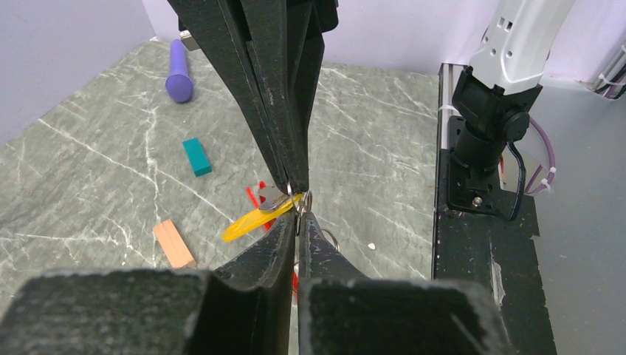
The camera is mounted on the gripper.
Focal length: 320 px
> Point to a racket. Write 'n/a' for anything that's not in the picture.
n/a
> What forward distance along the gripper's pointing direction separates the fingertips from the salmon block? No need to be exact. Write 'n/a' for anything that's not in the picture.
About 4 inches
